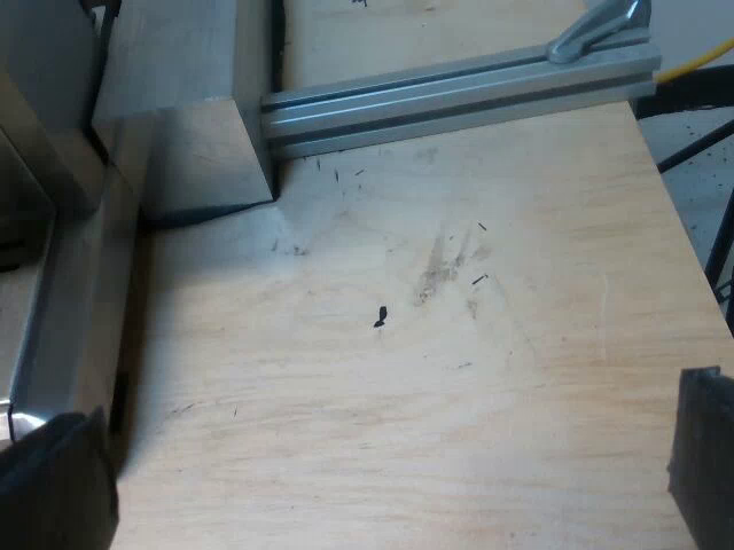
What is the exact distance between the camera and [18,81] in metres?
0.32

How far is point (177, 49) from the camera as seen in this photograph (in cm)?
39.5

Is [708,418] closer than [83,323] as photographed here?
Yes

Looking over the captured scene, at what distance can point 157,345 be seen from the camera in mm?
374

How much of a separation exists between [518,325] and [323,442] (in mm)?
111

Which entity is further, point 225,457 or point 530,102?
point 530,102

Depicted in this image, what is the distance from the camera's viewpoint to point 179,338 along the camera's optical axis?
375mm

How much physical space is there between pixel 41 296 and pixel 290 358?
12.0 centimetres

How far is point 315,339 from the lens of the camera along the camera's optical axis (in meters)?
0.36

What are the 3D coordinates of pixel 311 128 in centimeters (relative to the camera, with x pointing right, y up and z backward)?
(-4.1, 9.7, -42.8)

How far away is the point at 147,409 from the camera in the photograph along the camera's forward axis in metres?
0.35

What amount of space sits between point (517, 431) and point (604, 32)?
250 millimetres

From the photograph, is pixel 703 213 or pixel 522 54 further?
pixel 703 213

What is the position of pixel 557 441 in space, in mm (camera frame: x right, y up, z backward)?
(79, -68, -309)

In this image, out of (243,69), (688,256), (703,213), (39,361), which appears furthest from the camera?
(703,213)

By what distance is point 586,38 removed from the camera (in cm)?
41.5

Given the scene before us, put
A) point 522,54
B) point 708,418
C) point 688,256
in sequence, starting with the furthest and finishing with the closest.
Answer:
1. point 522,54
2. point 688,256
3. point 708,418

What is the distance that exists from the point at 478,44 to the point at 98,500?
45.2cm

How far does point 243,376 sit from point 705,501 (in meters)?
0.28

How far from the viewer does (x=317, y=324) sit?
0.37m

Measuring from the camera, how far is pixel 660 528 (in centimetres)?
28.2

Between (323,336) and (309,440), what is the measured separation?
0.06 meters

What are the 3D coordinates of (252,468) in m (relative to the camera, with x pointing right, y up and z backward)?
(-0.058, -0.083, -0.324)
